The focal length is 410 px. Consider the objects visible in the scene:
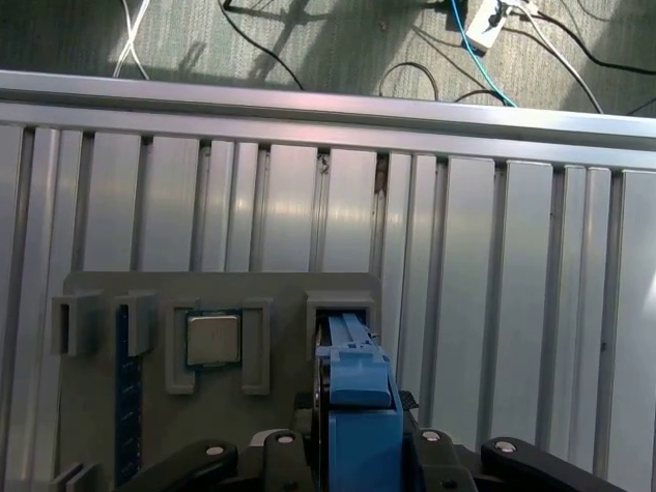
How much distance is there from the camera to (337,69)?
1.137 metres

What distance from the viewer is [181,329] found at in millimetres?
254

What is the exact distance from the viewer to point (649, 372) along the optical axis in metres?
0.276

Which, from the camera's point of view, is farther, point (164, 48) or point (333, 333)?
point (164, 48)

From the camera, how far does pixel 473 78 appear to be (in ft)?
3.750

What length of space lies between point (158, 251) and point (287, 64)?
3.275 ft

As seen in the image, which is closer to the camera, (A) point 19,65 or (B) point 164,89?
(B) point 164,89

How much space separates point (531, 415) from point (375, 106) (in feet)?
0.764

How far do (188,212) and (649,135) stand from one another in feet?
1.035

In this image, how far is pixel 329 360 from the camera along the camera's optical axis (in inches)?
5.45

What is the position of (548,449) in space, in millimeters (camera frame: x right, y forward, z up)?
(147, 271, -136)

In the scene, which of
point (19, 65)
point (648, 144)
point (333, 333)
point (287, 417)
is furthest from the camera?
point (19, 65)

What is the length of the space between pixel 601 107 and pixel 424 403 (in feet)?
4.042

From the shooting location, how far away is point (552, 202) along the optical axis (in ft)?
0.922

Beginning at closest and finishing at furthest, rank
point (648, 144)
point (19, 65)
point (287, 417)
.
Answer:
point (287, 417) → point (648, 144) → point (19, 65)

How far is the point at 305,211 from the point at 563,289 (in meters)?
0.182

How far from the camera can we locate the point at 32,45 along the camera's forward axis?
1134 millimetres

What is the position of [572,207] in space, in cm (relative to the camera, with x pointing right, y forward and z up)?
(16.6, 27.9, 2.6)

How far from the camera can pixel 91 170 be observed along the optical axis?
0.278 meters

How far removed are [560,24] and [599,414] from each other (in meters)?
1.237

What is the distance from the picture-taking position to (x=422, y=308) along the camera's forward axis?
0.275 metres

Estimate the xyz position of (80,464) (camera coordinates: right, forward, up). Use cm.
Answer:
(-15.7, 25.5, -13.9)
